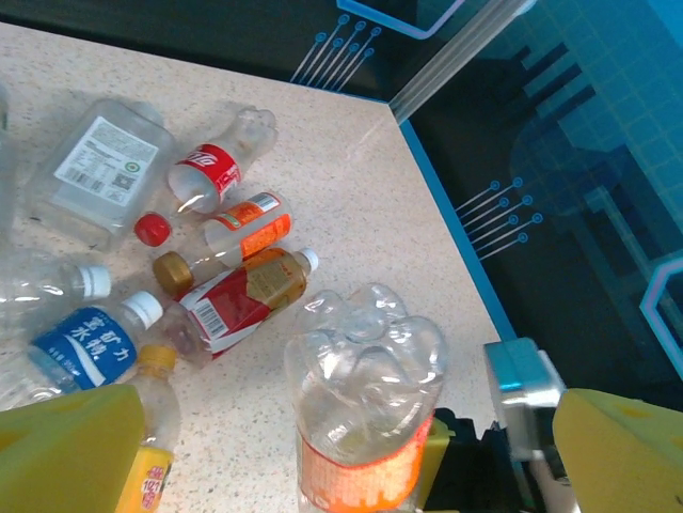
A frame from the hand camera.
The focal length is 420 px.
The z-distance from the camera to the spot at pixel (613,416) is 0.074 m.
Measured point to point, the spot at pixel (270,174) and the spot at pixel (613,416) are 0.534 m apart.
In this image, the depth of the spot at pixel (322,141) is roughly 0.668 m.
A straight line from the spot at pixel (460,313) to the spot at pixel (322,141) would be 0.359 m long.
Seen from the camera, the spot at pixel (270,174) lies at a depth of 0.568 m.
